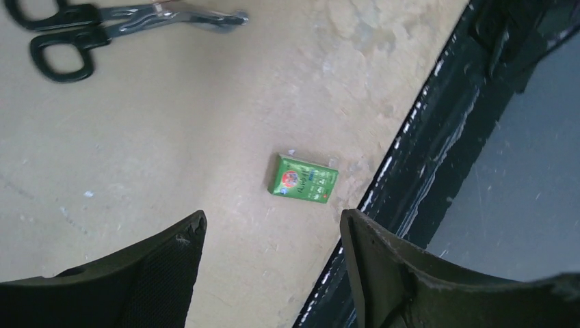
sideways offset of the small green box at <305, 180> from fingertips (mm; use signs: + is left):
-18
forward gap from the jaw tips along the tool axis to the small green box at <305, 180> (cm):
8.7
